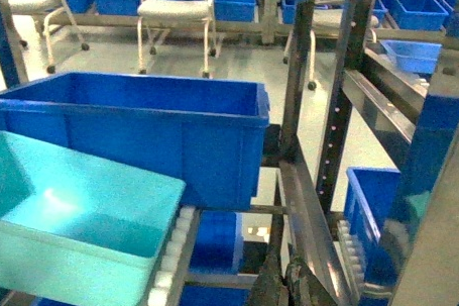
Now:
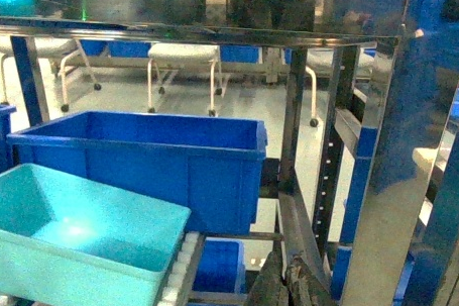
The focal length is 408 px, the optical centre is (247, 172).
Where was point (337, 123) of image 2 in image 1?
[346, 86]
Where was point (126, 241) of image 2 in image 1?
[114, 217]
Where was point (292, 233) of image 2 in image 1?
[295, 206]
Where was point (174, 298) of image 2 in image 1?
[168, 284]
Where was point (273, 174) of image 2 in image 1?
[274, 141]
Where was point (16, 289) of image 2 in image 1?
out of view
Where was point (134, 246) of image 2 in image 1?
[123, 223]
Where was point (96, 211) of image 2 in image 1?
[80, 184]
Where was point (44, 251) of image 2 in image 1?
[20, 237]
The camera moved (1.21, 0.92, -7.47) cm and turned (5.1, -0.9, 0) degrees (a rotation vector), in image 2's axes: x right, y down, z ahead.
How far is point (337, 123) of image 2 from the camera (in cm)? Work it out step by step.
In image 1: (346, 86)
Lens distortion: small
Without the rotation = (346, 86) rotated by (-5.1, 0.9, 0) degrees = (351, 123)
Parallax in x = 351 - 337 = 14 px
Pixels from centre = 351 - 247 = 104 px
Depth = (focal length · move right - pixels from centre · move ahead) / parallax = (408 · 1.21 - 104 · (-7.47)) / 14 = (493.68 - (-776.88)) / 14 = 1270.56 / 14 = 90.8 cm
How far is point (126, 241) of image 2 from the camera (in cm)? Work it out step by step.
In image 1: (114, 217)
Lens distortion: small
Without the rotation = (114, 217) rotated by (-5.1, 0.9, 0) degrees = (119, 254)
Parallax in y = 254 - 241 = 13 px
Pixels from centre = 254 - 172 = 82 px
Depth = (focal length · move down - pixels from centre · move ahead) / parallax = (408 · 0.92 - 82 · (-7.47)) / 13 = (375.36 - (-612.54)) / 13 = 987.9 / 13 = 76.0 cm
